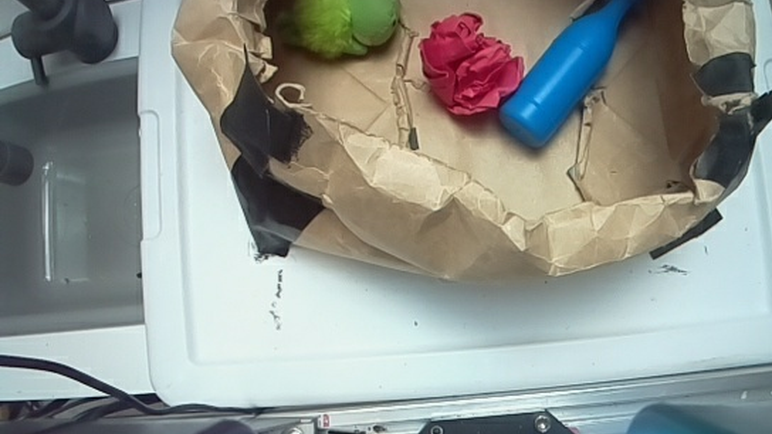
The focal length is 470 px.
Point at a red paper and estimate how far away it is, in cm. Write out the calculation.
Location: (470, 63)
Endpoints: (430, 30), (501, 101)
Size in pixels = √((501 - 430)² + (101 - 30)²) = 100 px
Physical size ≈ 5.4 cm
Distance = focal length × physical size / size in pixels = 470 × 5.4 / 100 = 25.4 cm
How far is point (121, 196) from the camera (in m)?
0.304
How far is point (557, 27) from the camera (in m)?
0.286
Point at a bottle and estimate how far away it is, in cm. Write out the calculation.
Location: (572, 65)
Endpoints: (553, 40), (600, 77)
Size in pixels = √((600 - 553)² + (77 - 40)²) = 60 px
Physical size ≈ 3.4 cm
Distance = focal length × physical size / size in pixels = 470 × 3.4 / 60 = 26.6 cm
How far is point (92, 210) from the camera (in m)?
0.304
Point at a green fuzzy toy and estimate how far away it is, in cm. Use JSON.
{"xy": [342, 12], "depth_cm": 25.9}
